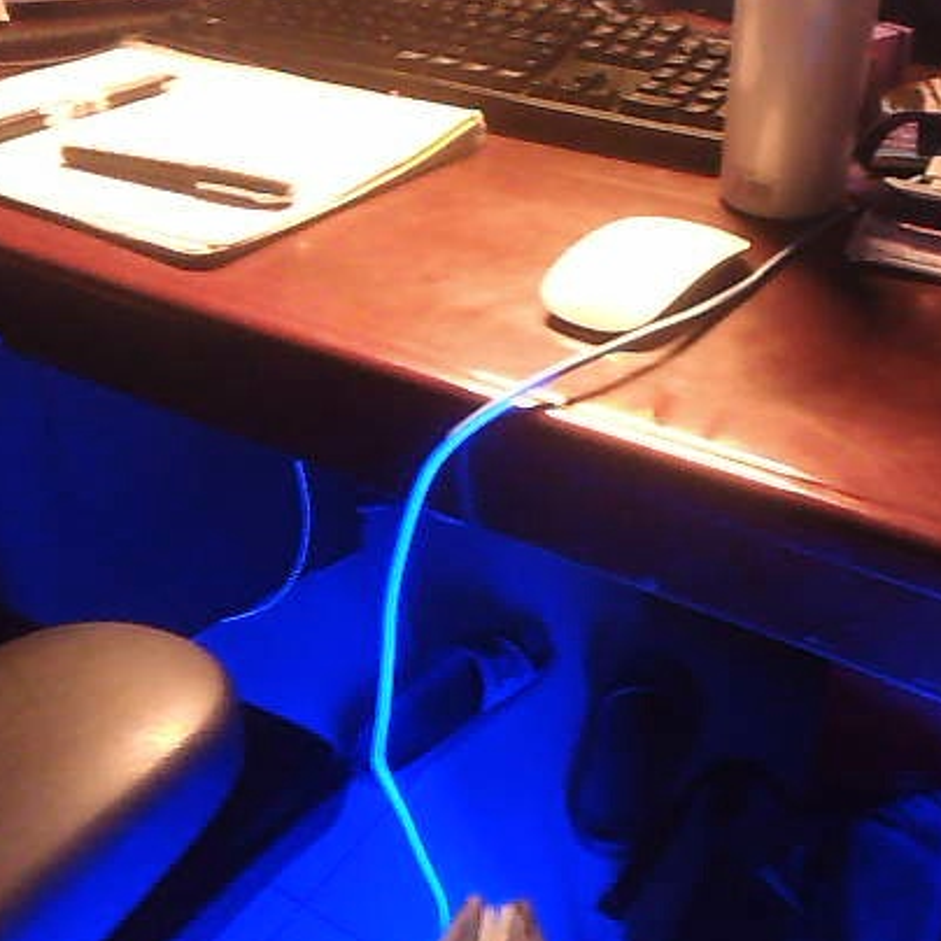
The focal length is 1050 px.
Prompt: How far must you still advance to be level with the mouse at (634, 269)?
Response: 0.379m.

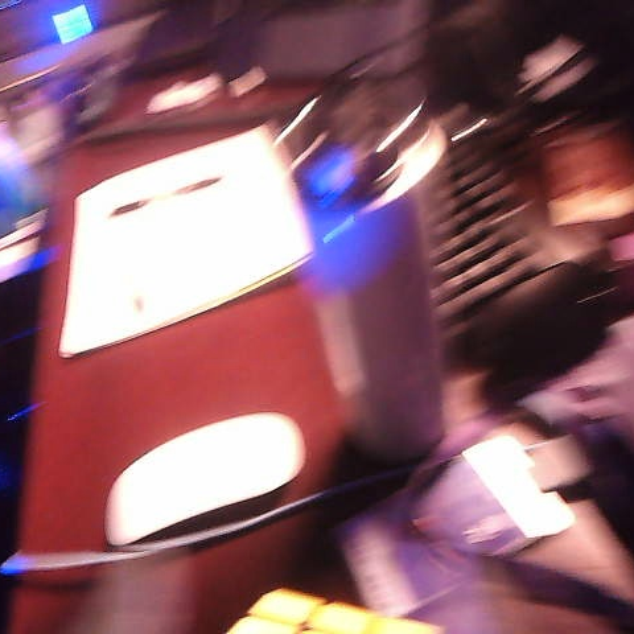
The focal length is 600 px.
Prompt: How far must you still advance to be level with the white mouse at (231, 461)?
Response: 0.205m.

